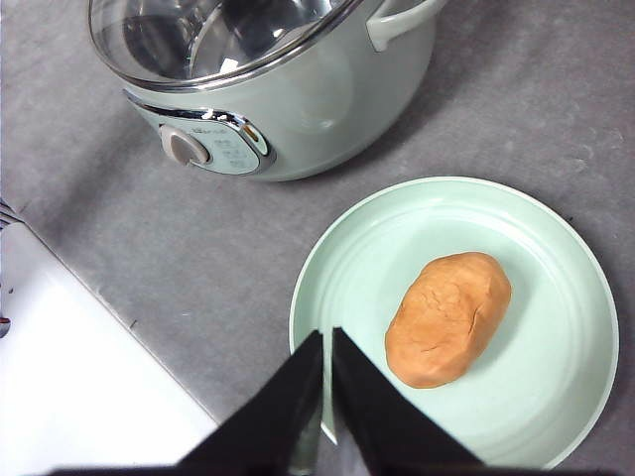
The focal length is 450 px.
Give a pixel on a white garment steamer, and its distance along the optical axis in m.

no white garment steamer visible

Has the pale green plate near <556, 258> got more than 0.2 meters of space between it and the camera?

yep

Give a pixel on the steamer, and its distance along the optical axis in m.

<269, 89>, 0.275 meters

